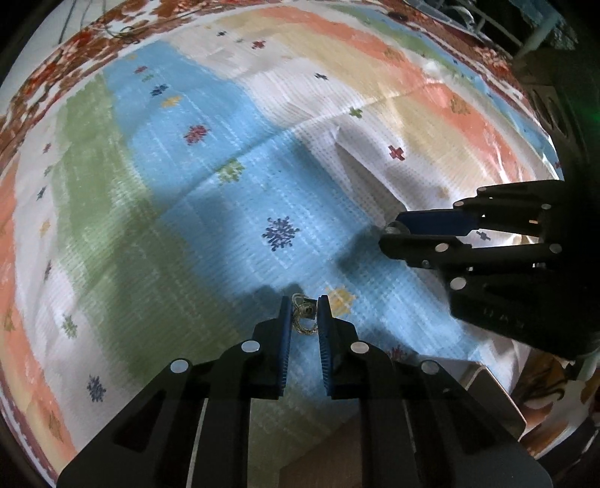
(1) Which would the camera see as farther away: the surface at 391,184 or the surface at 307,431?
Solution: the surface at 391,184
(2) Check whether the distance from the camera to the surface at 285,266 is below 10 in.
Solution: yes
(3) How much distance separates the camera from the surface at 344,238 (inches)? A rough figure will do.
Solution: 6 in
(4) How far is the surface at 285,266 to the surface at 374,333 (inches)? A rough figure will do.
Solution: 3 in
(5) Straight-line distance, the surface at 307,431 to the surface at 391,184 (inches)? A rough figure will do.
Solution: 8 in
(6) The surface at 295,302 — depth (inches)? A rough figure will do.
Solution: 5 in
